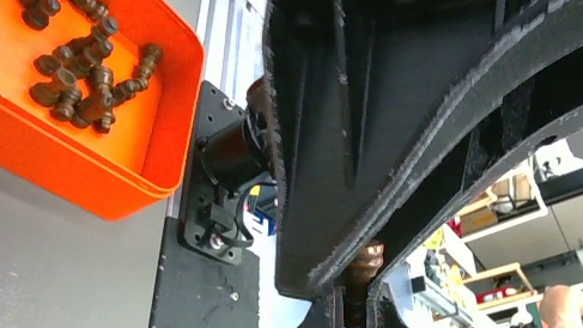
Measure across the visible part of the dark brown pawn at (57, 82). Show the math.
Real span ≈ 3.2 cm
Edge pixels: (36, 102), (69, 71)
Span in the image = √((69 - 36)² + (102 - 71)²) = 45 px
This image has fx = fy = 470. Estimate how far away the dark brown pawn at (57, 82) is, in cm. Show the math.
Distance = focal length × real span / span in the image = 470 × 3.2 / 45 = 33.4 cm
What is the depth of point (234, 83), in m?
0.56
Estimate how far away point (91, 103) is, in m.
0.34
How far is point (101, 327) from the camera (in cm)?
31.7
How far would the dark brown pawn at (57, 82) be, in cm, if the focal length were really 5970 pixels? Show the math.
Distance = focal length × real span / span in the image = 5970 × 3.2 / 45 = 424.5 cm
